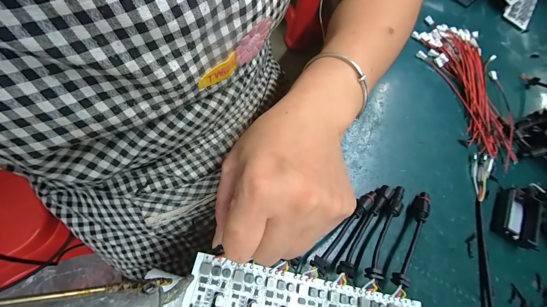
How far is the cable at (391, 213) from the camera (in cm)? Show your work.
Opposite edges: (398, 186), (373, 278)
Physical span ≈ 8.4 cm
Span in pixels = √((398 − 373)² + (278 − 186)²) = 95 px
Focal length ≈ 230 px
Depth = focal length × physical span / span in pixels = 230 × 8.4 / 95 = 20.3 cm
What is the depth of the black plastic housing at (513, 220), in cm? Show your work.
Opposite edges: (527, 185), (527, 248)
Physical span ≈ 6.3 cm
Span in pixels = 248 − 185 = 63 px
Depth = focal length × physical span / span in pixels = 230 × 6.3 / 63 = 23.0 cm
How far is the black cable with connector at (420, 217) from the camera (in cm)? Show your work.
Opposite edges: (423, 192), (399, 287)
Physical span ≈ 8.7 cm
Span in pixels = √((423 − 399)² + (287 − 192)²) = 98 px
Depth = focal length × physical span / span in pixels = 230 × 8.7 / 98 = 20.4 cm
